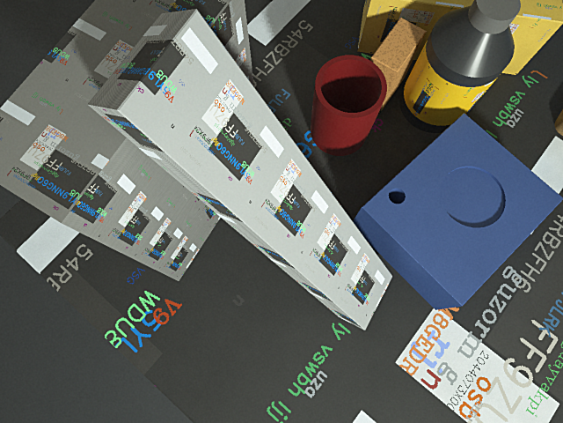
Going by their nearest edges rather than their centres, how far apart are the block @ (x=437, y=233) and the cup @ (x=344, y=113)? Around 4.6 cm.
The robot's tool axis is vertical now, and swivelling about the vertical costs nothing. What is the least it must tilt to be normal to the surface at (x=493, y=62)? Around 53°.
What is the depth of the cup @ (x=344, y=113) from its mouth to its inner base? Around 7.2 cm.
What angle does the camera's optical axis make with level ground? Around 74°.
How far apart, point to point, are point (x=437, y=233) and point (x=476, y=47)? Around 13.8 cm.
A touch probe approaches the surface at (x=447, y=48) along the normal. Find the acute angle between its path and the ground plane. Around 36°.
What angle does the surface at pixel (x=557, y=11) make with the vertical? Around 90°.
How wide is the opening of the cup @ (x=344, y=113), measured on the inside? Around 4.8 cm.
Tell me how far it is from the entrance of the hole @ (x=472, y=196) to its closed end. Around 0.3 cm.
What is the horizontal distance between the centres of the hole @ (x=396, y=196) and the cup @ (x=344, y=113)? Around 9.2 cm.
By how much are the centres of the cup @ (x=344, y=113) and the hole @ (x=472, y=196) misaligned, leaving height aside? Around 12.7 cm.
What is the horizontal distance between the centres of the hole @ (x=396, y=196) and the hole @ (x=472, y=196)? Around 5.9 cm.
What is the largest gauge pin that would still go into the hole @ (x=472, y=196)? Around 5.1 cm.
